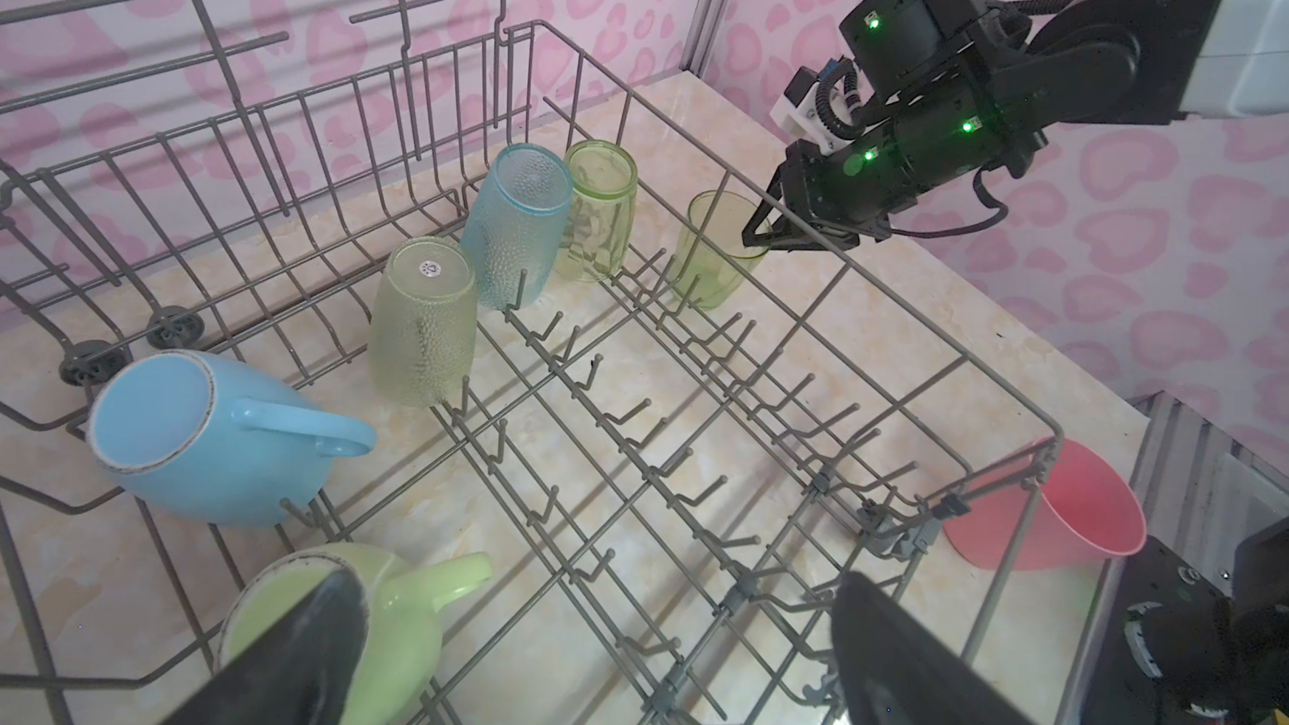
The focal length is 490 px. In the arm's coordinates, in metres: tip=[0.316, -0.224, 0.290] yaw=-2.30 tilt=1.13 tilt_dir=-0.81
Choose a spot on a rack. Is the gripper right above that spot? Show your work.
Rack: pixel (42, 318)
Where the gripper would land: (514, 693)
Offset right in the picture ≈ -0.329 m
Offset up in the picture ≈ 0.187 m
Picture right, in the arm's axes = (cos(yaw), sin(yaw)) = (cos(-2.30), sin(-2.30)) = (-0.666, -0.746)
Picture up, in the arm's axes = (-sin(yaw), cos(yaw)) = (0.746, -0.666)
Move = offset right × picture right + offset up × picture up = -0.329 × (-0.666, -0.746) + 0.187 × (0.746, -0.666) = (0.359, 0.121) m
Goal = tip + move = (0.316, -0.224) + (0.359, 0.121) = (0.675, -0.103) m
Length of the move = √(0.359² + 0.121²) = 0.379 m
Lined up (within 0.02 m)? 0.379 ≥ 0.02, so no
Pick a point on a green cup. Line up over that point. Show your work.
Green cup: pixel (603, 167)
Where the gripper would land: (514, 693)
Offset right in the picture ≈ 0.039 m
Offset up in the picture ≈ 0.322 m
Picture right, in the arm's axes = (cos(yaw), sin(yaw)) = (cos(-2.30), sin(-2.30)) = (-0.666, -0.746)
Picture up, in the arm's axes = (-sin(yaw), cos(yaw)) = (0.746, -0.666)
Move = offset right × picture right + offset up × picture up = 0.039 × (-0.666, -0.746) + 0.322 × (0.746, -0.666) = (0.214, -0.244) m
Goal = tip + move = (0.316, -0.224) + (0.214, -0.244) = (0.530, -0.468) m
Length of the move = √(0.214² + (-0.244)²) = 0.325 m
Already lined up (within 0.02 m)? 0.325 ≥ 0.02, so no
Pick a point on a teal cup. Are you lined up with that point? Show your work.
Teal cup: pixel (214, 441)
Where the gripper would land: (514, 693)
Offset right in the picture ≈ -0.157 m
Offset up in the picture ≈ 0.087 m
Picture right, in the arm's axes = (cos(yaw), sin(yaw)) = (cos(-2.30), sin(-2.30)) = (-0.666, -0.746)
Picture up, in the arm's axes = (-sin(yaw), cos(yaw)) = (0.746, -0.666)
Move = offset right × picture right + offset up × picture up = -0.157 × (-0.666, -0.746) + 0.087 × (0.746, -0.666) = (0.169, 0.059) m
Goal = tip + move = (0.316, -0.224) + (0.169, 0.059) = (0.485, -0.165) m
Length of the move = √(0.169² + 0.059²) = 0.179 m
Lined up (within 0.02 m)? 0.179 ≥ 0.02, so no
